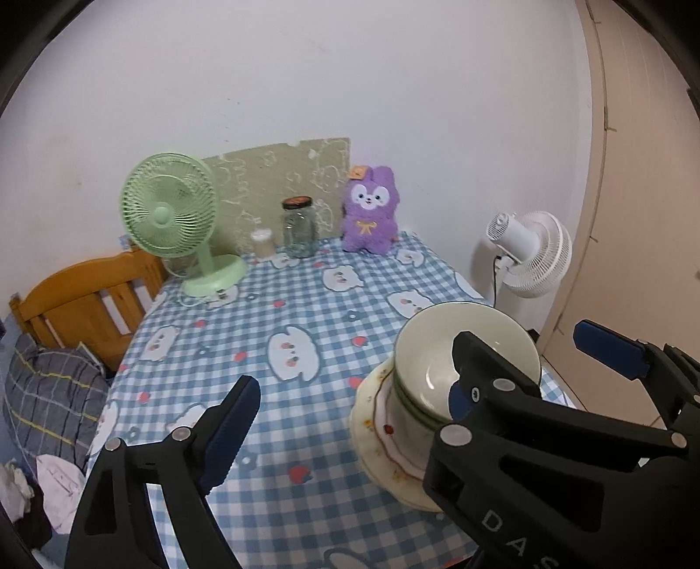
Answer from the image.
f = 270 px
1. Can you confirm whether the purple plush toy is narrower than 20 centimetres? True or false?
True.
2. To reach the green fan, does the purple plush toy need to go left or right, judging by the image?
left
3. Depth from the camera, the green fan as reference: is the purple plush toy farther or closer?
farther
